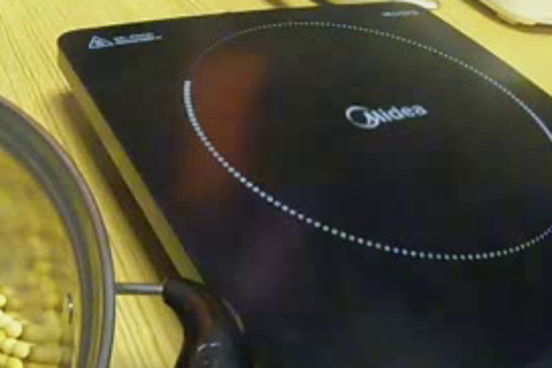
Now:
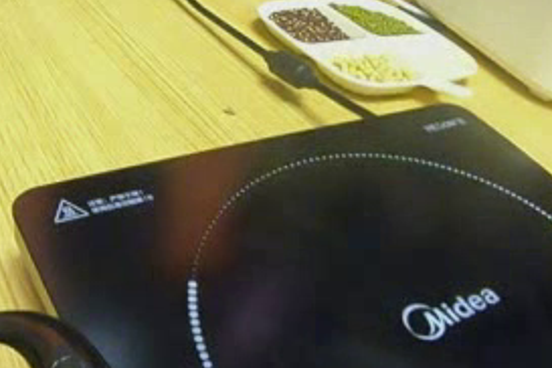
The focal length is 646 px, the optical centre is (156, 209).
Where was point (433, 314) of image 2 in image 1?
[370, 113]
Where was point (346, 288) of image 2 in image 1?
[305, 95]
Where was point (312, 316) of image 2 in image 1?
[277, 108]
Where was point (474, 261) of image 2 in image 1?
[410, 91]
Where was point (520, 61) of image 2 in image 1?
out of view
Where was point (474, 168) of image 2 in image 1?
[418, 39]
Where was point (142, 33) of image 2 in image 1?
out of view
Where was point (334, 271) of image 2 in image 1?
[296, 86]
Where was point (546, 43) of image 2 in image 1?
out of view
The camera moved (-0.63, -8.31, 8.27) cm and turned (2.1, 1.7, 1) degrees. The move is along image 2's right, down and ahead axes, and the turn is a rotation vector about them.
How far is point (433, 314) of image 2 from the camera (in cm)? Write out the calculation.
In image 1: (370, 113)
Lens distortion: too large to triangulate
Depth by eye ≈ 21.3 cm
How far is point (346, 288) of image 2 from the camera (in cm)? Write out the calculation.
In image 1: (305, 95)
Lens distortion: too large to triangulate
Depth by eye ≈ 21.9 cm
